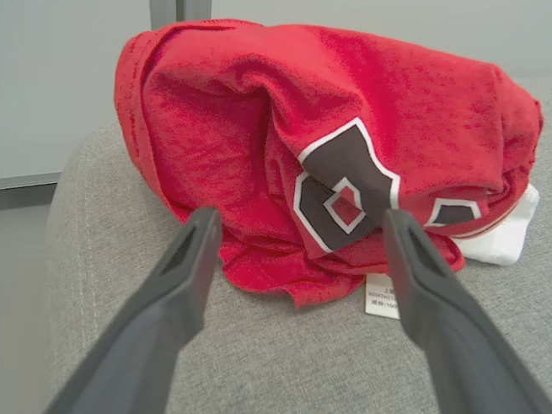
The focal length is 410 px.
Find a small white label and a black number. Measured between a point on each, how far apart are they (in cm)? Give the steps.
Small white label: at (379, 295), depth ≈ 19.7 cm
Black number: at (348, 180), depth ≈ 15.0 cm
Offset in the image plane ≈ 5.9 cm
Depth offset = 19.7 − 15.0 = 4.7 cm
Distance = √(offset in the image plane² + depth offset²) = √(5.9² + 4.7²) = 7.5 cm
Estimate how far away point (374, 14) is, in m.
0.61
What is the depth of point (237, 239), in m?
0.20
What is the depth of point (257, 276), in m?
0.20
